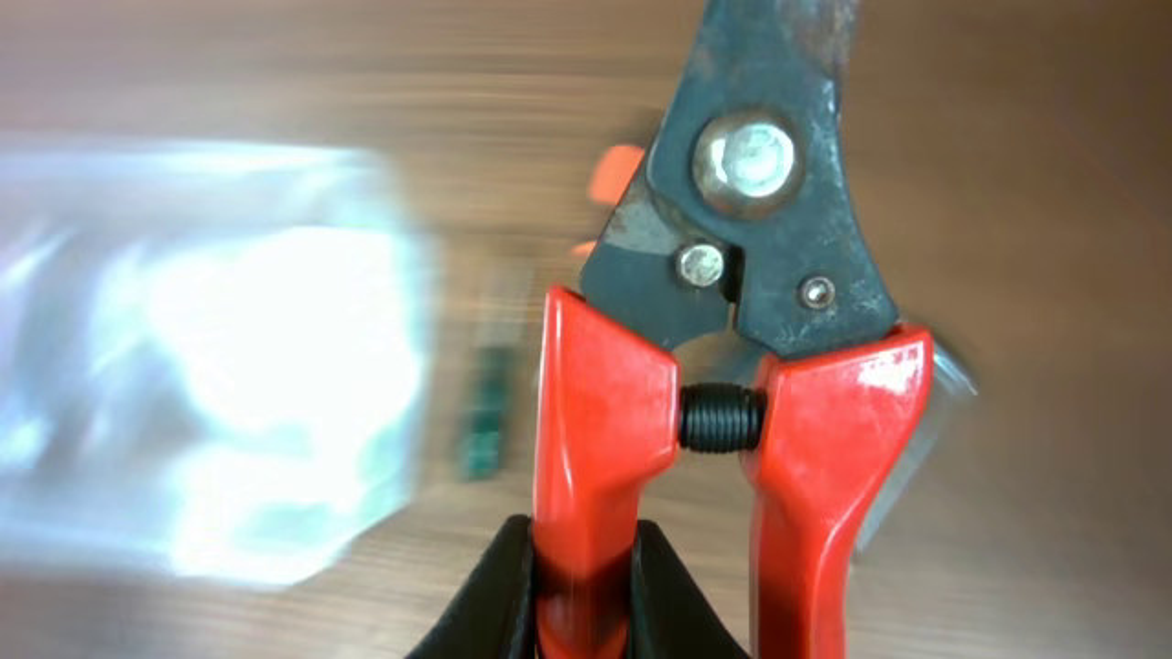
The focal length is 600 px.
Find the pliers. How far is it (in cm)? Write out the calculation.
Position in the image: (729, 240)
Edge pixels: (547, 295), (911, 432)
Size in pixels = √((911 - 547)² + (432 - 295)²) = 389 px
Actual size ≈ 5.0 cm
Depth = focal length × actual size / size in pixels = 600 × 5.0 / 389 = 7.7 cm
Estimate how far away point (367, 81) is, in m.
0.374
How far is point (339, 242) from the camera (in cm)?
36.3
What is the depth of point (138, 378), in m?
0.368
